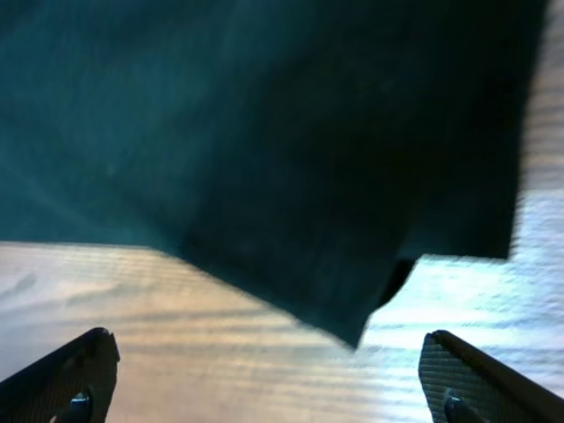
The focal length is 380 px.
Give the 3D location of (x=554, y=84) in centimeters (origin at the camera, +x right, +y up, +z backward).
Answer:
(6.7, 3.1, -9.6)

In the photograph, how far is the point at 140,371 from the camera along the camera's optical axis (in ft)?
0.754

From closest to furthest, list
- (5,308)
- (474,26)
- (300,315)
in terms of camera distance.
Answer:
(474,26) < (300,315) < (5,308)

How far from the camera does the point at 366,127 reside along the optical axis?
0.383ft

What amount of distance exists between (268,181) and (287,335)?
0.244 feet

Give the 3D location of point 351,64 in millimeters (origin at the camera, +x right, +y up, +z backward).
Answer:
(20, 42, -109)

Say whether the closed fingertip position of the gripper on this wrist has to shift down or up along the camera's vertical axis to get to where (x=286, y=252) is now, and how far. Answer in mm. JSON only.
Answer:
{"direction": "up", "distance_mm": 19}

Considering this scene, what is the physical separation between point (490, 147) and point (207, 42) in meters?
0.089

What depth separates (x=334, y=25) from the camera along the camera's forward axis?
105mm

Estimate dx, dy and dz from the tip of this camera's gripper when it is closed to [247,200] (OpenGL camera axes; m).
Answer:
(-0.009, 0.039, -0.048)

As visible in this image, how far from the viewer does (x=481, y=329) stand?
13.6 centimetres

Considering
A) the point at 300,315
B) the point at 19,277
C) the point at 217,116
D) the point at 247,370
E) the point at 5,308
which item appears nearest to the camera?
the point at 217,116

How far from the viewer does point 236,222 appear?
149 mm

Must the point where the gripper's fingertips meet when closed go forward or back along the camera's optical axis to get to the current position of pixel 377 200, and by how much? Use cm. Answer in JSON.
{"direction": "forward", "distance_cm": 3.0}

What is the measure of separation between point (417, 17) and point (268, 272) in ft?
0.334

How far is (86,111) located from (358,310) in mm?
134

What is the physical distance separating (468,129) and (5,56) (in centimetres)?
17.4

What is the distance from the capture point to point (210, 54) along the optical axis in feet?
0.394

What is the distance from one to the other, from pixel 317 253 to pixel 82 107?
4.30 inches

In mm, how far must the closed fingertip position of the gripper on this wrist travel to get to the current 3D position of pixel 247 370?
109

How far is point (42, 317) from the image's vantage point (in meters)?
0.241

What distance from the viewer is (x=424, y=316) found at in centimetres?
14.1

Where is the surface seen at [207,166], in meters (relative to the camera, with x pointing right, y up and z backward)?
(-0.028, 0.017, -0.142)

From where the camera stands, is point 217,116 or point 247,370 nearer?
point 217,116

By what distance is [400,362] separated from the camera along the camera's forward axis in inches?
6.11

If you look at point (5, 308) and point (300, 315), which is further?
point (5, 308)

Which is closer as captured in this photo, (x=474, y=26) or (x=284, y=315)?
(x=474, y=26)
